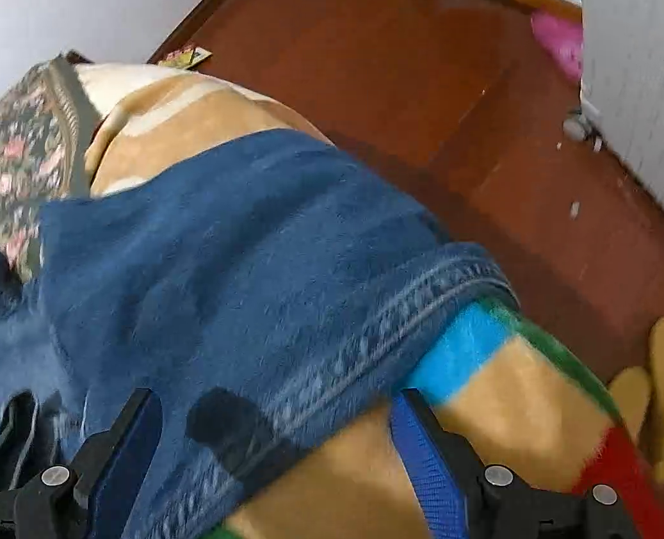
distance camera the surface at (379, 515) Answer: 9.7 cm.
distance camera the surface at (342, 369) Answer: 12.0 cm.
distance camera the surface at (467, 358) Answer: 11.2 cm.
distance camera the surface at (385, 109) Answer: 81.3 cm.
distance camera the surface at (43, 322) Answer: 22.1 cm.
